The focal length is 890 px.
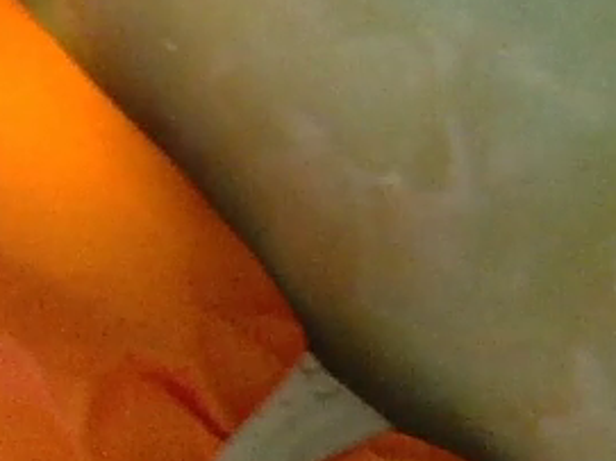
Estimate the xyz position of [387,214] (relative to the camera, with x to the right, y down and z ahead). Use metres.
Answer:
(0.010, -0.002, 0.119)

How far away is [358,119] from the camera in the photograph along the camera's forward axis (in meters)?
0.11

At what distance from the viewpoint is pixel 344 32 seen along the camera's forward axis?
0.10 meters

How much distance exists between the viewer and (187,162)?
0.15m

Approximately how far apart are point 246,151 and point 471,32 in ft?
0.16

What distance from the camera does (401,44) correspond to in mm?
101

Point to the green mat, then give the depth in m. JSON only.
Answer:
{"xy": [594, 91], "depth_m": 0.088}

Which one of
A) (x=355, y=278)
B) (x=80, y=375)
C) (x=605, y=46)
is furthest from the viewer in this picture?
(x=355, y=278)

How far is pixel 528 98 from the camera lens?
0.09 meters

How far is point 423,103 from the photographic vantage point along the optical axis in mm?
103

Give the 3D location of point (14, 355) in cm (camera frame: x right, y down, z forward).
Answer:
(-3.9, 1.6, 11.2)

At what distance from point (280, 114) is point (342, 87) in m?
0.01

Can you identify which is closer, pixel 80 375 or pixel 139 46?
pixel 80 375

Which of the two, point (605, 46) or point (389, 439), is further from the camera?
point (389, 439)

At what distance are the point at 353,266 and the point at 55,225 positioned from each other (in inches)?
1.73

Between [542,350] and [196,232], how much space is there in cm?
4.9

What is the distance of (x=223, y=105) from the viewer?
0.426 feet

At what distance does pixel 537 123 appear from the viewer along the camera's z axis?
9.5 centimetres
